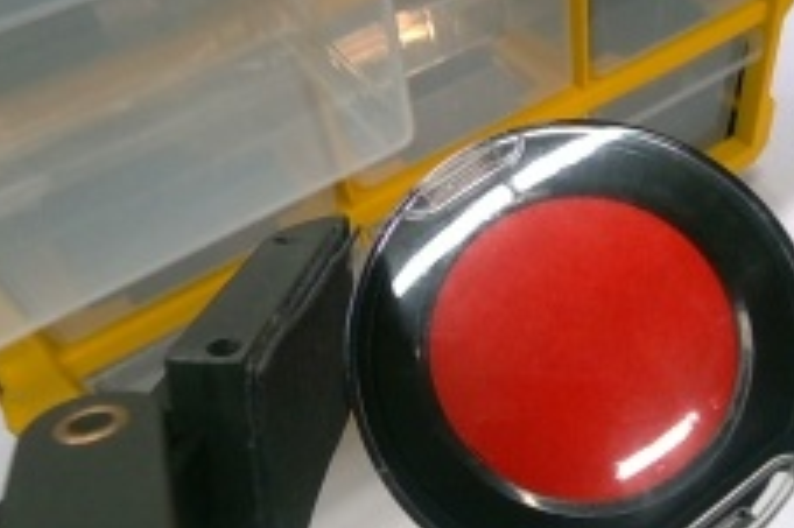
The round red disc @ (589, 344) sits 7.9 cm from the camera.
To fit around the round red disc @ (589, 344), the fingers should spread 3.2 cm.
